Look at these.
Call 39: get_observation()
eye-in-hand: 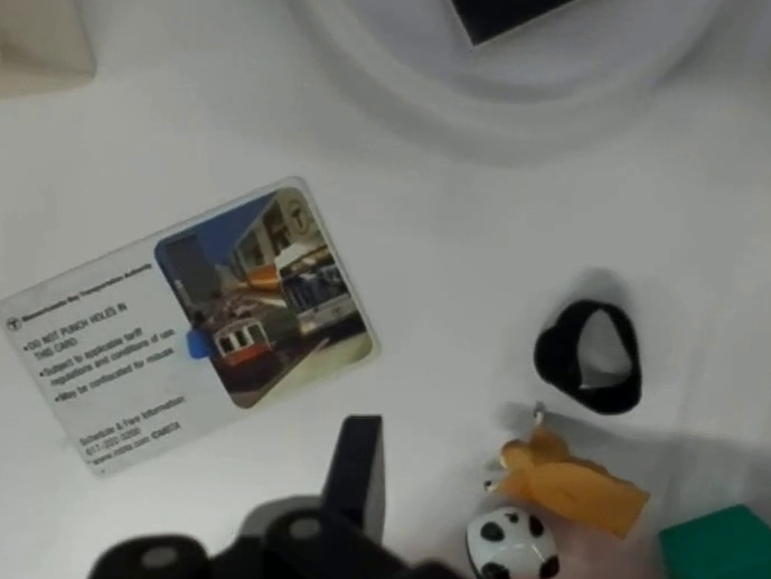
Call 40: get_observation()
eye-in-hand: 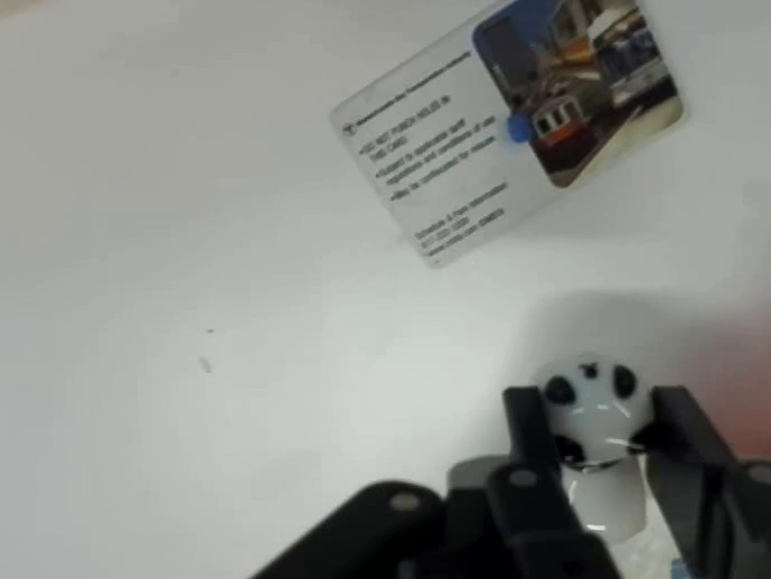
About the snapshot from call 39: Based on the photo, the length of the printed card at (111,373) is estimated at 3.4 inches.
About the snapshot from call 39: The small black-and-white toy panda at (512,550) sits 8.9 inches from the camera.
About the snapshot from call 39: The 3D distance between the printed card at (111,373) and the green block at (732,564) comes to 7.0 inches.
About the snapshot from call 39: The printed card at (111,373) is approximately 2.1 inches in width.
